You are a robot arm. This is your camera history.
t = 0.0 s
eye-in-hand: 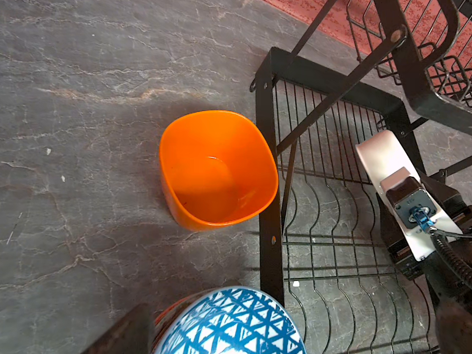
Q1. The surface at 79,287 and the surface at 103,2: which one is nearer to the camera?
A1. surface at 79,287

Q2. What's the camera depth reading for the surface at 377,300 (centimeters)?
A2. 36.3

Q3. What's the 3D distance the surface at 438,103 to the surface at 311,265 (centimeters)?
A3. 24.6

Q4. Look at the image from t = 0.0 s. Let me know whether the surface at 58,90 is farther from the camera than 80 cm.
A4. No

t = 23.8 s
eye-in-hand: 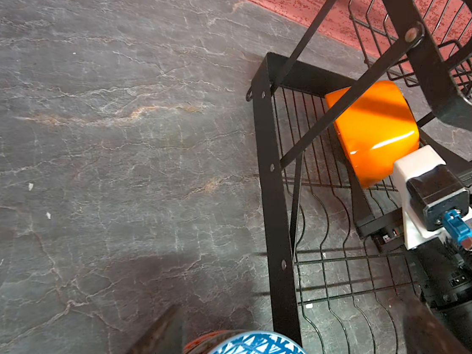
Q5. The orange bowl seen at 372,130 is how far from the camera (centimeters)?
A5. 26.9

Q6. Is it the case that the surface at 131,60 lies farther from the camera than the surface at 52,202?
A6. Yes

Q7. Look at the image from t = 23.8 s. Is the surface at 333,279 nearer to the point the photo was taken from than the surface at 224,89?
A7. Yes

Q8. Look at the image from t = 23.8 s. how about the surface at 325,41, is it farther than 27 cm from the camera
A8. Yes

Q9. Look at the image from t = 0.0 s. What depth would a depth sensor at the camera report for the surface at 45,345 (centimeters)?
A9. 26.3

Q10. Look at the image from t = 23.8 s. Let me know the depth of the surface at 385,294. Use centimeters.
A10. 34.6

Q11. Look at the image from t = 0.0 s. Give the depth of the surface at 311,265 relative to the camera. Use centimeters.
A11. 35.0

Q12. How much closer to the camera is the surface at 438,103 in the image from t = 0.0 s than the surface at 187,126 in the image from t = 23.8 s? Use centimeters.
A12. 20.9

